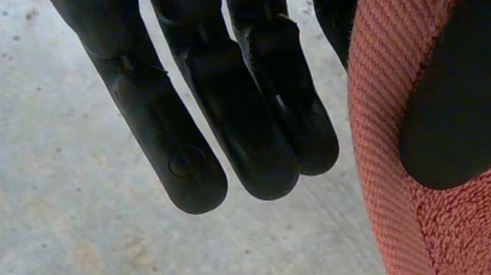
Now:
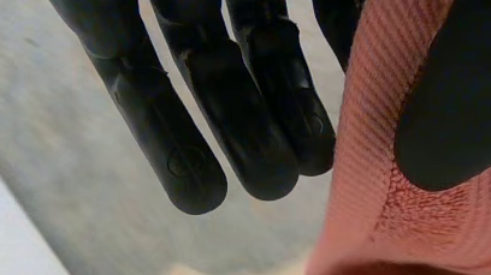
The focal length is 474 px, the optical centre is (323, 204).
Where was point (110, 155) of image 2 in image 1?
out of view
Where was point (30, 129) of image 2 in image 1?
out of view
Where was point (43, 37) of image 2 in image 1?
out of view
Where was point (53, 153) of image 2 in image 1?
out of view
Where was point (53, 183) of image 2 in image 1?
out of view
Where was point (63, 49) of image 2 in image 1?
out of view
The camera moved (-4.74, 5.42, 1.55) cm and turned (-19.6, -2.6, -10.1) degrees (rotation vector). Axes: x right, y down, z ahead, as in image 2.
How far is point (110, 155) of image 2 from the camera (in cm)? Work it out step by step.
In image 1: out of view, so can't triangulate
Depth by eye ≈ 60.9 cm
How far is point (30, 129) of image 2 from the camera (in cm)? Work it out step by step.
In image 1: out of view, so can't triangulate
Depth by eye ≈ 59.0 cm
